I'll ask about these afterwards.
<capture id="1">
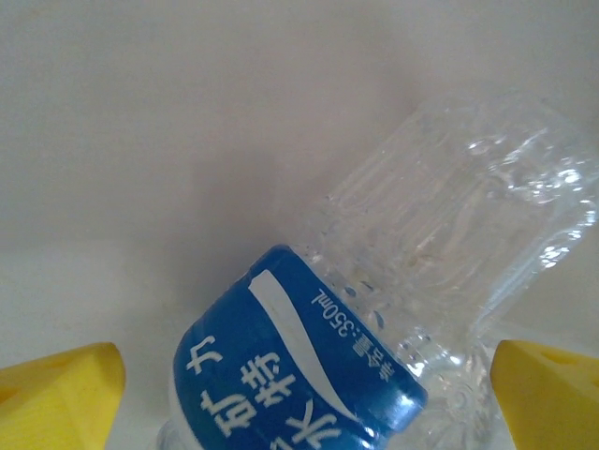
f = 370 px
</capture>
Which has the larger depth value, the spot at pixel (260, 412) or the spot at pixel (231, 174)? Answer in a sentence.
It would be the spot at pixel (231, 174).

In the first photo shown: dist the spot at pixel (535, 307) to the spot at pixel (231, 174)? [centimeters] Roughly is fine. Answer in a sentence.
I get 14cm.

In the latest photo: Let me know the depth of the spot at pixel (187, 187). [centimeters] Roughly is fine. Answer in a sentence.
It's 13cm away.

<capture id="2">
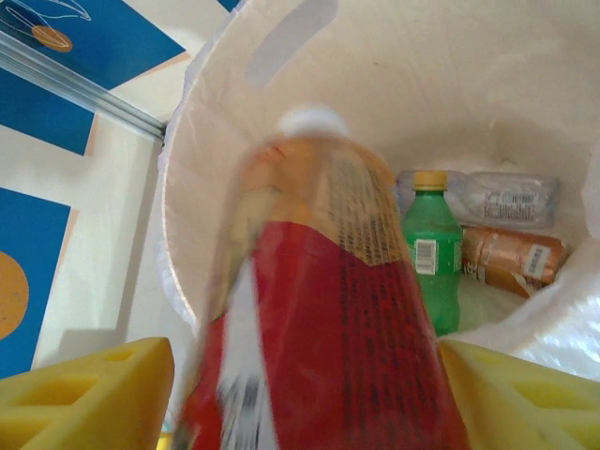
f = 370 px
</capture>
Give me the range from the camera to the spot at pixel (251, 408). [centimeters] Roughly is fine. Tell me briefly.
About 6cm.

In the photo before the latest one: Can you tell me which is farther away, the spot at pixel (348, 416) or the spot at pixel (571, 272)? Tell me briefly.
The spot at pixel (571, 272), by depth.

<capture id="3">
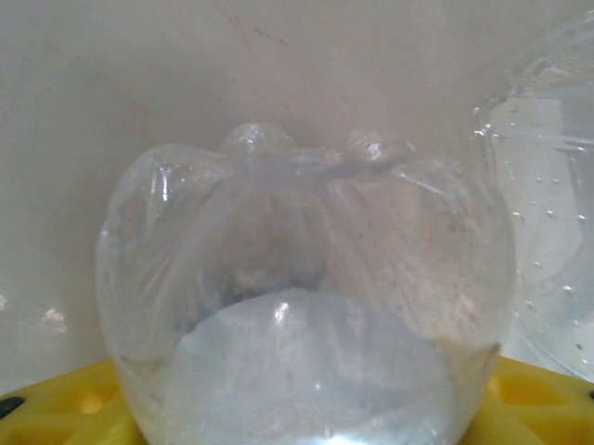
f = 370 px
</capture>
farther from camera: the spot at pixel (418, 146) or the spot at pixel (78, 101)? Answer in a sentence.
The spot at pixel (418, 146), it's more distant.

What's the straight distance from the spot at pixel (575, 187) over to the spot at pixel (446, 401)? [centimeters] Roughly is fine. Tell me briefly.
11cm

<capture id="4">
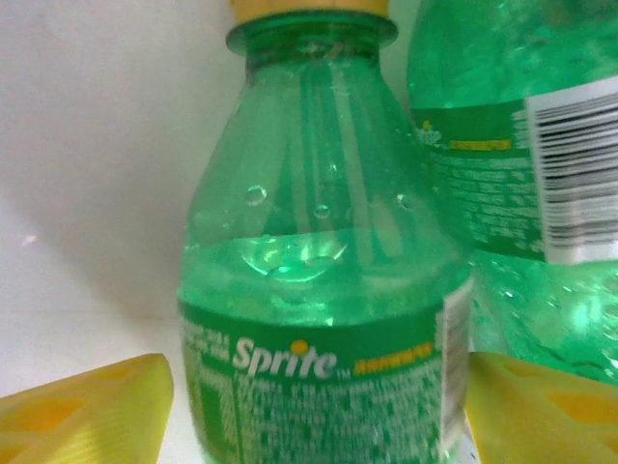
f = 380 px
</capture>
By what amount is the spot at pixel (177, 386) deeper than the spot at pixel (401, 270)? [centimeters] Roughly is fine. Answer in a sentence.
The spot at pixel (177, 386) sits 5cm further back.

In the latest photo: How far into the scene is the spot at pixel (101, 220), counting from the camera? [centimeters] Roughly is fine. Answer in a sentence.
It's about 9cm away.

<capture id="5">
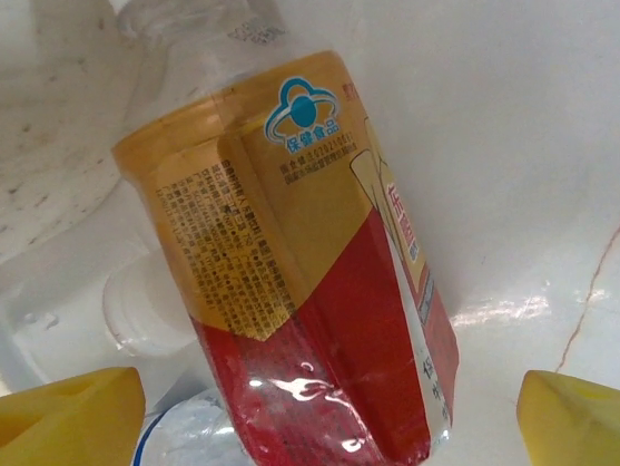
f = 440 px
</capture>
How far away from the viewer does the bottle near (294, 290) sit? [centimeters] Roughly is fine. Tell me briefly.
8cm.

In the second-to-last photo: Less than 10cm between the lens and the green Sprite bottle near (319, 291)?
Yes.

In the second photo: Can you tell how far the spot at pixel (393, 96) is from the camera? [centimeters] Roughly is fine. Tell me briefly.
34cm, roughly.

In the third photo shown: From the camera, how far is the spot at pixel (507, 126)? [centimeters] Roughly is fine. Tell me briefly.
Around 11cm.

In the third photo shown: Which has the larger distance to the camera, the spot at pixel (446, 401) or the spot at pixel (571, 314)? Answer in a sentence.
I think the spot at pixel (571, 314).

